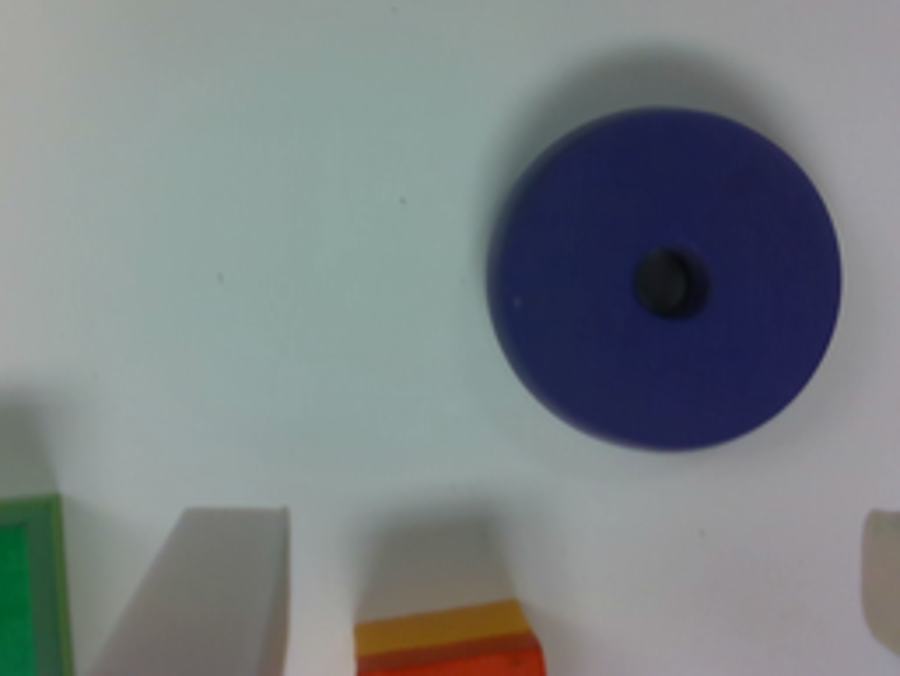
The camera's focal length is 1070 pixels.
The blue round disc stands 0.7 inches high.
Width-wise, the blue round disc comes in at 3.0 inches.
